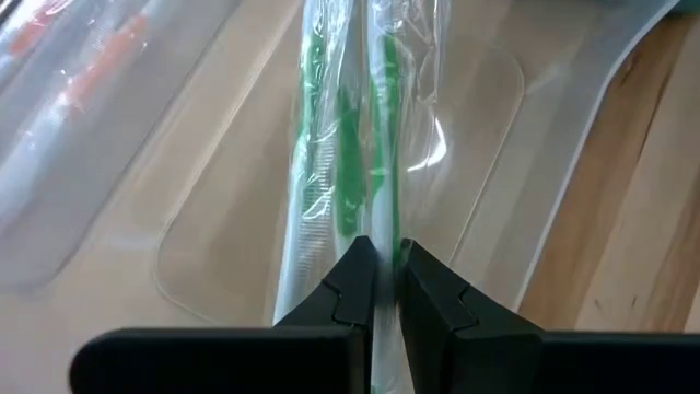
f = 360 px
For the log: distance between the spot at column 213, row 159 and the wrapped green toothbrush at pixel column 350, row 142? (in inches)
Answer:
It's about 3.0 in.
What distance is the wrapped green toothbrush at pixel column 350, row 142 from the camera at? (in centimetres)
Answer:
Looks like 12.1 cm.
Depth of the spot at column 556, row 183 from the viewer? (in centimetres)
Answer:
That's 16.9 cm.
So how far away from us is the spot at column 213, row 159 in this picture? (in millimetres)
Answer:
Maybe 165 mm.
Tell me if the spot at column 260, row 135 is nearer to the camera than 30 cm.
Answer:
Yes
